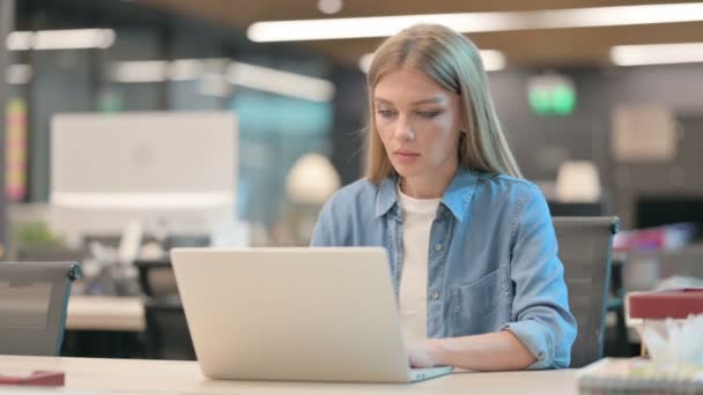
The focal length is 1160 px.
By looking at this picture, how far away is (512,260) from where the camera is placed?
2229mm

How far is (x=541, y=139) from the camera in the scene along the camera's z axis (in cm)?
1398

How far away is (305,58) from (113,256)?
9219mm

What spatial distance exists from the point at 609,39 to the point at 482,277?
9894 mm

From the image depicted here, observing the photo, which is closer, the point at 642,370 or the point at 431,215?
the point at 642,370

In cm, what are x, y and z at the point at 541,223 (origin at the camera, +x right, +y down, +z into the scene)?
(37, 5, 225)

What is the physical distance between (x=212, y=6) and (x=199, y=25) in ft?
3.74

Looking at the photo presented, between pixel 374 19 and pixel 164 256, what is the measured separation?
620 cm

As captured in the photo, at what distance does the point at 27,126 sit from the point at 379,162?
26.5 ft

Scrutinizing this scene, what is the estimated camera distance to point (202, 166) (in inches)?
203

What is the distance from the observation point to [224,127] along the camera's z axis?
5207 millimetres

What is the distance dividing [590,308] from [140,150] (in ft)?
9.84

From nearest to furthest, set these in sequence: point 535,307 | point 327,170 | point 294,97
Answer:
point 535,307
point 327,170
point 294,97

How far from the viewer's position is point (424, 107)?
2.19m

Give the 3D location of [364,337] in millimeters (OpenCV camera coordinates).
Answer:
(20, 208, 1722)

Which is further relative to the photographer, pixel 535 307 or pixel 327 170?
pixel 327 170

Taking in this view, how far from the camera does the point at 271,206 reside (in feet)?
46.1

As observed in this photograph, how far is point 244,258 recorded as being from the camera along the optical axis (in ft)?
5.64

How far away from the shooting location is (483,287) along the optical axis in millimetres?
2250

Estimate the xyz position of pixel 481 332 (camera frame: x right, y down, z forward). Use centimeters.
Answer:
(25, 26, 226)

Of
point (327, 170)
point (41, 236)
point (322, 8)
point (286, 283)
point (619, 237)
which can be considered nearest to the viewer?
point (286, 283)

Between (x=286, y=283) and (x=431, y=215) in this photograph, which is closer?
(x=286, y=283)

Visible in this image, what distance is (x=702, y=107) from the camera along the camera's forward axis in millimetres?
13234
